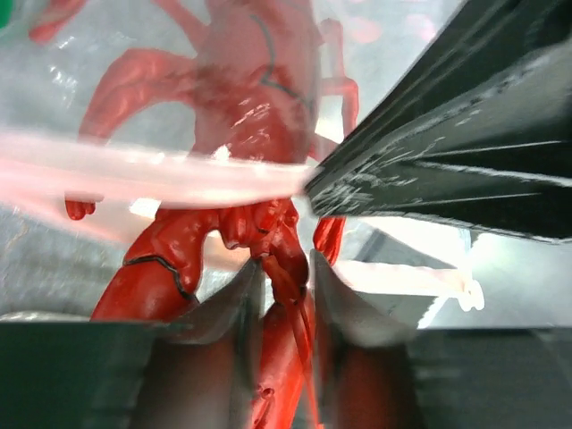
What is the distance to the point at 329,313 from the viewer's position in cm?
8.4

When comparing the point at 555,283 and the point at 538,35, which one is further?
the point at 555,283

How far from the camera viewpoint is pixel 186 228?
0.392 feet

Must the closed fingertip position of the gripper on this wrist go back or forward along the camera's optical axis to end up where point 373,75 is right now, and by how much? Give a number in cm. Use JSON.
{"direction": "forward", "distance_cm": 19.2}

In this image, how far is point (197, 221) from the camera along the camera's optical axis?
0.12 m

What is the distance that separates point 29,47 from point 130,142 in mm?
95

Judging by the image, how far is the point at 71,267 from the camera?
312mm

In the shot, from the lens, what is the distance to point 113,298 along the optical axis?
0.379 ft

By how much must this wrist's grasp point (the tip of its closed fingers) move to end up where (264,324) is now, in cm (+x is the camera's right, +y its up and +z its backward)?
(-0.8, -2.3, 1.6)

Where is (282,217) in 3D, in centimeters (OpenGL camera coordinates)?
(-0.3, -0.1, -12.5)

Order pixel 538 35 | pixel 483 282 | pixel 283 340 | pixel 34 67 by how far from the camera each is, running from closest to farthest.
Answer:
pixel 538 35
pixel 283 340
pixel 34 67
pixel 483 282

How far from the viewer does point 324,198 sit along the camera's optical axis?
0.376 feet

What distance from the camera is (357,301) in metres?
0.09

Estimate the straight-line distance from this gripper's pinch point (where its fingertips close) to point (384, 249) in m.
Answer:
0.28

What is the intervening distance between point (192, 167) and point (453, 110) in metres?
0.07

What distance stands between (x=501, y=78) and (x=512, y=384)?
0.206 feet

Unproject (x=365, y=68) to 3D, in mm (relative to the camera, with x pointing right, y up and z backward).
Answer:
(72, 143, -337)

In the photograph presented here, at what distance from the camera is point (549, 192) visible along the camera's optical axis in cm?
10.2

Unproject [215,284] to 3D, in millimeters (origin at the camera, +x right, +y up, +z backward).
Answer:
(-75, -69, -351)

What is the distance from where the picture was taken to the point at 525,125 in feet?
0.28

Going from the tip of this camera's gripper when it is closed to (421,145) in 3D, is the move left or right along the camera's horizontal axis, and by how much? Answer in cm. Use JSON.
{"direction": "right", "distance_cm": 3.6}

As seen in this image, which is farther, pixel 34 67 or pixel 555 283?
pixel 555 283

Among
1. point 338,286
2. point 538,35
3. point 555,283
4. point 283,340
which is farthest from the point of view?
point 555,283

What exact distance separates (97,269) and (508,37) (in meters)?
0.34

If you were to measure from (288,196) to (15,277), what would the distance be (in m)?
0.31

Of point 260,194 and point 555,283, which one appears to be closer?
point 260,194

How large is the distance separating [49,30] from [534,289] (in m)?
0.62
